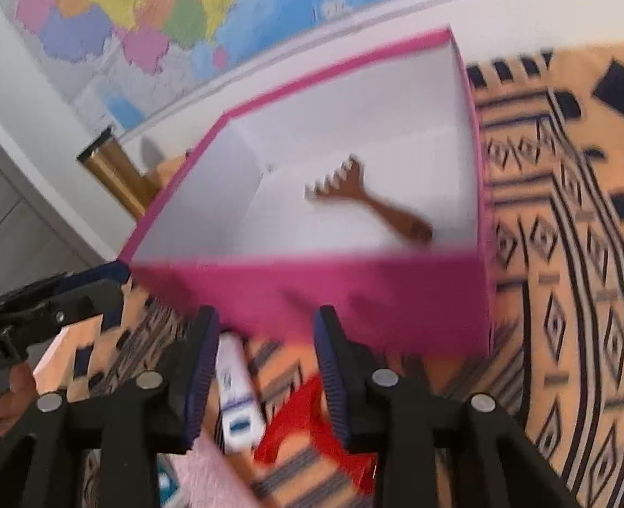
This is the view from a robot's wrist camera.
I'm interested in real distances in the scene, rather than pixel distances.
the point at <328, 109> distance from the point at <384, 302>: 261 millimeters
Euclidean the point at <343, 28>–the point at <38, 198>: 1463 millimeters
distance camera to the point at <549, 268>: 185 millimeters
